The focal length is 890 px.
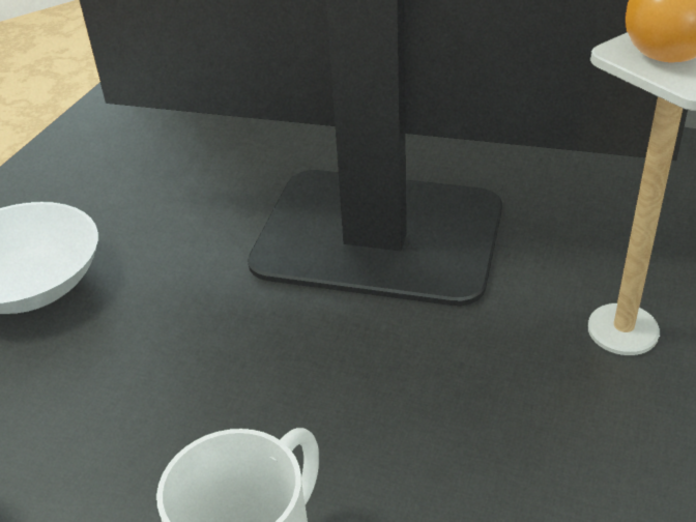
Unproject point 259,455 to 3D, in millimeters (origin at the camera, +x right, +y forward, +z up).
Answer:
(-54, 549, -119)

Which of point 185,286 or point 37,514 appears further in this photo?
point 185,286

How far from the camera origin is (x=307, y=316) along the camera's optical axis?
2.530ft

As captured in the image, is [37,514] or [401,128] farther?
[401,128]

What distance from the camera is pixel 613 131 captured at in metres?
0.71

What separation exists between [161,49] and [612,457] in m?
0.50

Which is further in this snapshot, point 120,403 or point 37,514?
point 120,403

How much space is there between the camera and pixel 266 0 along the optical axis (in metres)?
0.72

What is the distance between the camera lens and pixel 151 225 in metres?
0.88

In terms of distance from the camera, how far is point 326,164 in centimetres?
95.0

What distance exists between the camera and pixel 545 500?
61.5cm

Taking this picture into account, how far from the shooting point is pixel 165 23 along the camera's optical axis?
0.76m

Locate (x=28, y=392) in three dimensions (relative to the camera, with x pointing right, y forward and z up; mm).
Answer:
(-254, 722, -104)

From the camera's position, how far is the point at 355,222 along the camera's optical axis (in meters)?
0.81

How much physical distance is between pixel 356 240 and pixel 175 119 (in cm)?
33.0

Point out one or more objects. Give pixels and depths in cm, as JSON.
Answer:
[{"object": "monitor", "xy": [372, 108], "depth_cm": 72.7}, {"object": "bowl", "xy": [16, 257], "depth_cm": 84.5}, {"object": "mug", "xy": [239, 479], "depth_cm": 56.8}]

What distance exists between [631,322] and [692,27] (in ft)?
0.88

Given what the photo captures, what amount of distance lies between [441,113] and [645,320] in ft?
0.80
